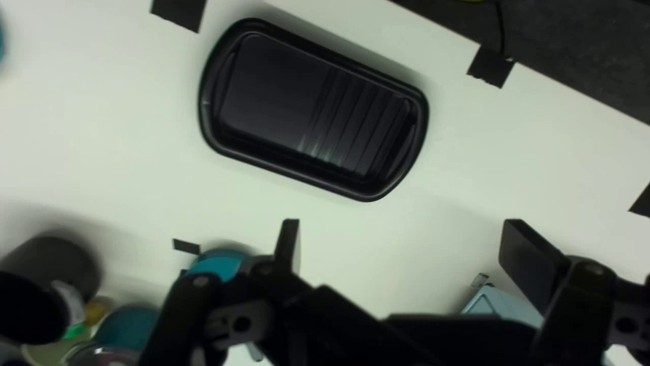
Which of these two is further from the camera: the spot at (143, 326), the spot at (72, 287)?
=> Between the spot at (72, 287) and the spot at (143, 326), the one that lies farther from the camera is the spot at (143, 326).
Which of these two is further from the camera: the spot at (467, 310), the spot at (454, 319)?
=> Between the spot at (454, 319) and the spot at (467, 310), the one that lies farther from the camera is the spot at (467, 310).
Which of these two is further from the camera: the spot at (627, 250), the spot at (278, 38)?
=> Between the spot at (278, 38) and the spot at (627, 250), the one that lies farther from the camera is the spot at (627, 250).
